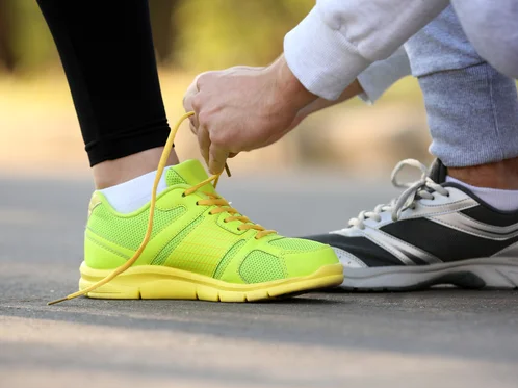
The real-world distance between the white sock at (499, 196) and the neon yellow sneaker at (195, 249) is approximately 0.34 m.
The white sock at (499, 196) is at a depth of 1.78 m.
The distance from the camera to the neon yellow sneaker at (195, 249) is 1.65 m.
